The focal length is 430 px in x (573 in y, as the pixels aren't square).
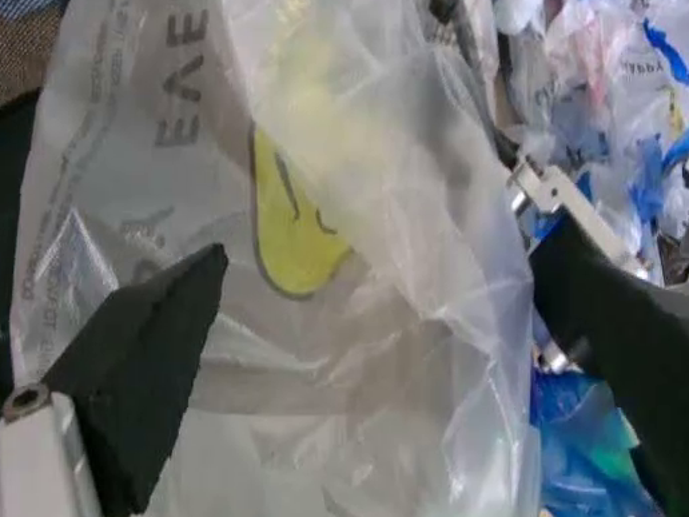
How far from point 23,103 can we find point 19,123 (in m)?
0.014

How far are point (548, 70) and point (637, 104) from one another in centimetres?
15.2

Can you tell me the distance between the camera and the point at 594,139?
2.355ft

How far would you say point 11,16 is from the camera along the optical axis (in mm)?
349

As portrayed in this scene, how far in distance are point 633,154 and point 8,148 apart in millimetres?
787

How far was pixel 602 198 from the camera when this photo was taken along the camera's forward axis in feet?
2.066

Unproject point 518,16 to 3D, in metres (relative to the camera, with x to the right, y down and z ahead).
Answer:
(0.313, -0.325, 0.764)

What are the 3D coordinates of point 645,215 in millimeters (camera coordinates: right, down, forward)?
(450, -48, 630)

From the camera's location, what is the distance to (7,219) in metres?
0.335

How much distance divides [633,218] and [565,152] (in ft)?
0.497

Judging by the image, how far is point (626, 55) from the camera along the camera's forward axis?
2.445 feet

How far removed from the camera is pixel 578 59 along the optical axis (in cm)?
76.5

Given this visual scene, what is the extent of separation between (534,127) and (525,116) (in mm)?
24

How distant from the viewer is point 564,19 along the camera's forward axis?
30.09 inches

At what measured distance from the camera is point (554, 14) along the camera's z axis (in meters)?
0.774

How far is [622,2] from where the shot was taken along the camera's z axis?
0.772 m

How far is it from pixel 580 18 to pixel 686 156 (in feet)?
0.844

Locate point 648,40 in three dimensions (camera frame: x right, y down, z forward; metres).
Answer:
(0.536, -0.287, 0.743)
